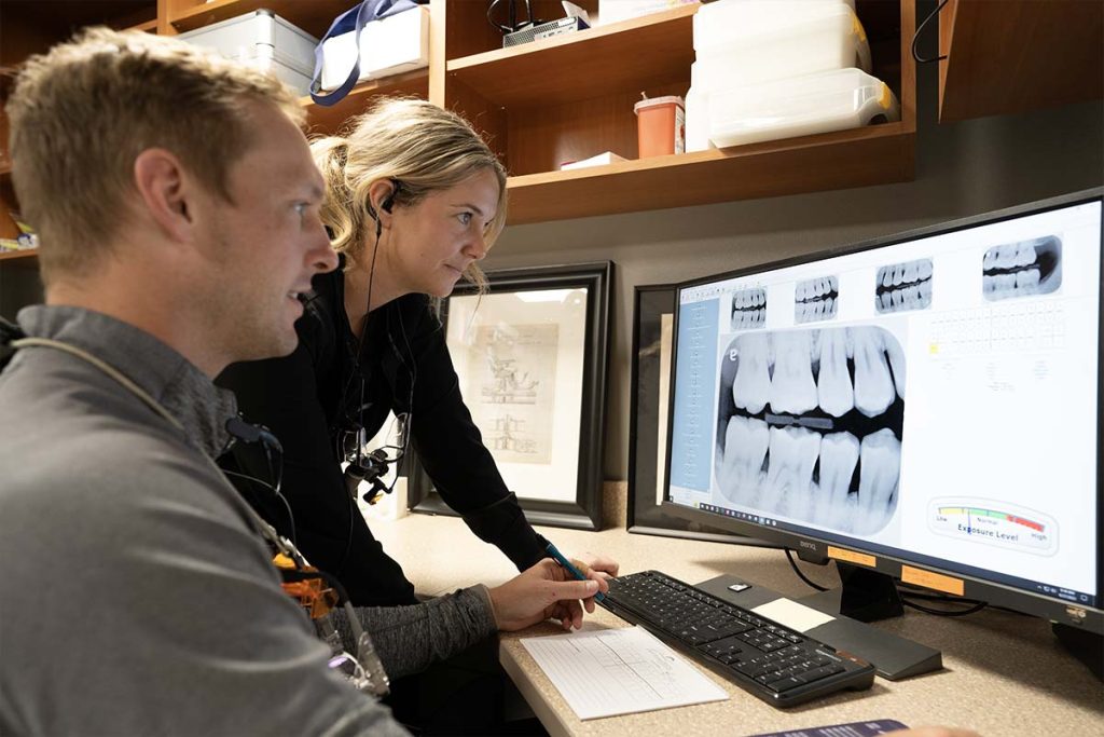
As for the handwritten note on paper at 618,673 and the white storage bin at 799,106, the farther away is the white storage bin.
Measured end to end, the handwritten note on paper at 618,673 is approximately 0.233 metres.
The depth of the monitor stand at 842,627 is 1.222 metres.
From where the picture was taken, the keyboard at 736,641 is about 1.160 metres away.
